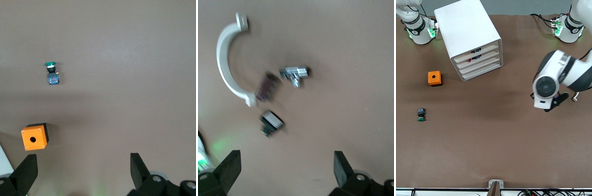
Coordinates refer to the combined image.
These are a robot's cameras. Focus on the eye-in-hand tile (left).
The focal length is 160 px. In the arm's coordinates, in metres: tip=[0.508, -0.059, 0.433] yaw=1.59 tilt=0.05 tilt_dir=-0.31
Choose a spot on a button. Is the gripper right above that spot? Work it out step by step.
Button: at (51, 73)
Going straight down, the gripper lands at: (92, 95)
Error right in the image ≈ -0.143 m
Error up in the image ≈ 0.085 m
Image right, in the arm's axes = (cos(yaw), sin(yaw)) = (cos(1.59), sin(1.59)) = (-0.019, 1.000)
Image up, in the arm's axes = (-sin(yaw), cos(yaw)) = (-1.000, -0.019)
Move = error right × image right + error up × image up = -0.143 × (-0.019, 1.000) + 0.085 × (-1.000, -0.019) = (-0.082, -0.145) m
New position = tip + move = (0.508, -0.059) + (-0.082, -0.145) = (0.426, -0.204) m
Length of the move = √((-0.082)² + (-0.145)²) = 0.167 m
Lined up (within 0.02 m)? 0.167 ≥ 0.02, so no
